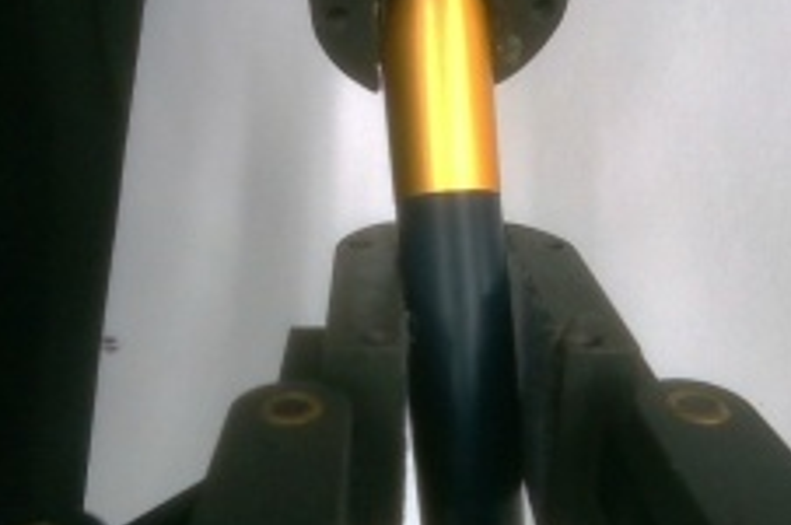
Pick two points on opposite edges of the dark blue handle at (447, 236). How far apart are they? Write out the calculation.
True size ≈ 1.1 cm
Edges: (400, 240), (501, 232)
Size in pixels = sqrt((501 - 400)^2 + (240 - 232)^2) = 101 px
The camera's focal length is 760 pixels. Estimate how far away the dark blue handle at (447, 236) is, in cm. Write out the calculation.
Depth = focal length * true size / size in pixels = 760 * 1.1 / 101 = 8.3 cm
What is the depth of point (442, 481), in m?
0.082
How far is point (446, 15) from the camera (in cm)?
7.9
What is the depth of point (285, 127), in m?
0.164
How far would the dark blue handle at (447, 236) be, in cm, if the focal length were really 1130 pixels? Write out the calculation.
Depth = focal length * true size / size in pixels = 1130 * 1.1 / 101 = 12.3 cm
